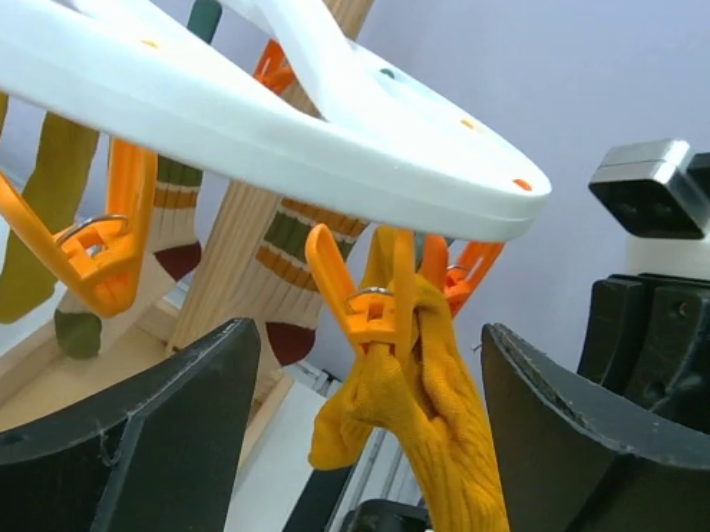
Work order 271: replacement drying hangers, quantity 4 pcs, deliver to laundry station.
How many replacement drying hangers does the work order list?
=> The work order lists 4 pcs of replacement drying hangers.
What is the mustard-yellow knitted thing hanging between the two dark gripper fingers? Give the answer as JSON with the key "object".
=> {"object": "sock"}
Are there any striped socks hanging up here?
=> Yes, there are striped socks hanging in the background.
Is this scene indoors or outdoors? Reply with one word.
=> Indoors
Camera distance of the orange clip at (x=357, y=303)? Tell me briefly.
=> The estimated depth of the orange clip at (x=357, y=303) from the camera is 0.172 metres.
